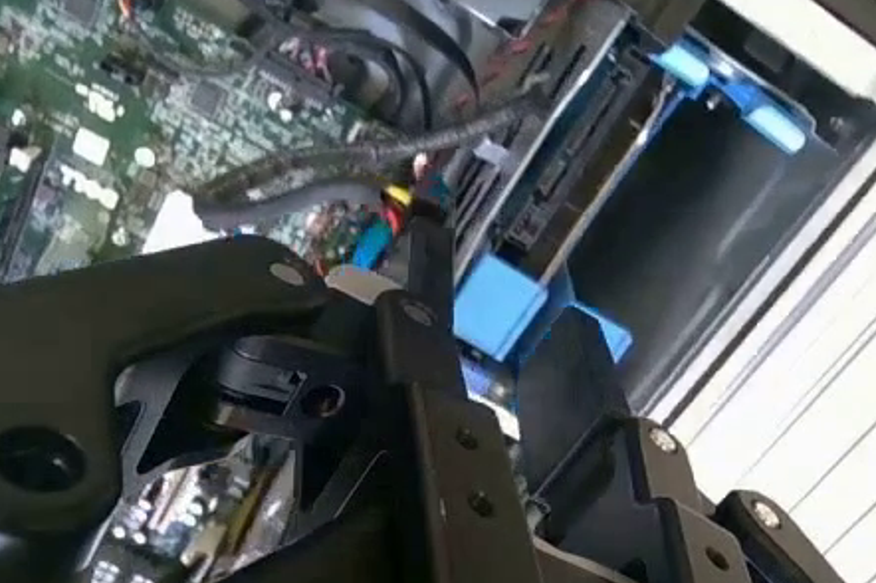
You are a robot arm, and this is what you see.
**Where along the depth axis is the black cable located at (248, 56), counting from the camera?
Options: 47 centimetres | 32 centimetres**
32 centimetres

